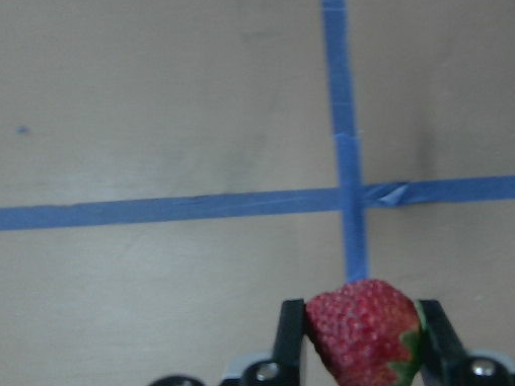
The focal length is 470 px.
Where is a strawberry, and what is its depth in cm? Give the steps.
Location: (362, 324)
Edge pixels: (321, 358), (418, 320)
Size in the image = sqrt((418 - 321)^2 + (358 - 320)^2) = 104 px
Real size ≈ 3.0 cm
Distance = focal length * real size / size in the image = 470 * 3.0 / 104 = 13.6 cm
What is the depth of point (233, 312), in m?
0.205
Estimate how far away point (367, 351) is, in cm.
12.8
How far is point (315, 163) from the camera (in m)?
0.196
